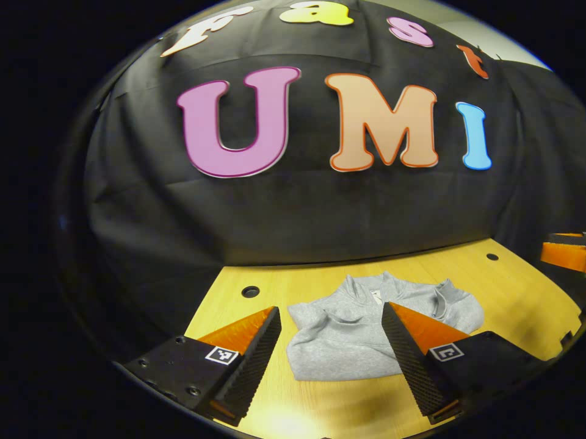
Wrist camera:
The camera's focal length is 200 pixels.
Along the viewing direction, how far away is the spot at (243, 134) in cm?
40.9 centimeters.
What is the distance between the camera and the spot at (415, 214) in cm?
47.7 centimeters.
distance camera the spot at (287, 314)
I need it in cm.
40.0 centimeters.
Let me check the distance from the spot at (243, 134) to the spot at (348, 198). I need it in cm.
31.3 centimeters.
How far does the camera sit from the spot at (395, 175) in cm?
43.2 centimeters.
